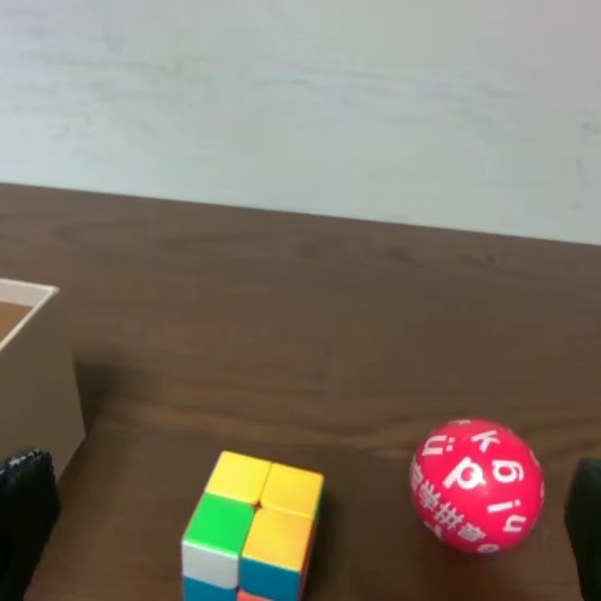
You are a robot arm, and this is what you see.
[request] Laying a cloth over one half of the frame, right or left, which half leaves the red lettered ball located at x=478, y=486 covered?
A: left B: right
[reply] B
[request] To nest the red lettered ball located at x=478, y=486 onto the colour cube located at x=251, y=531, which horizontal direction must the red lettered ball located at x=478, y=486 move as the camera sees it: right or left?
A: left B: right
[reply] A
